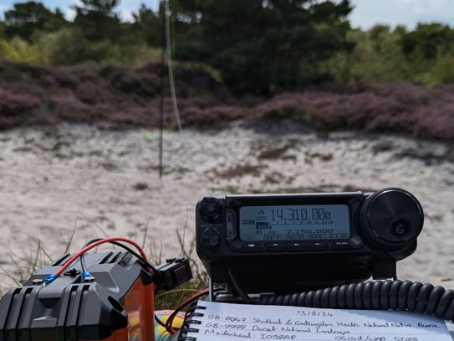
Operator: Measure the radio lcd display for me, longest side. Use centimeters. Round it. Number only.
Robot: 7
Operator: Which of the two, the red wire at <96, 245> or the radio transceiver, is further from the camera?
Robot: red wire
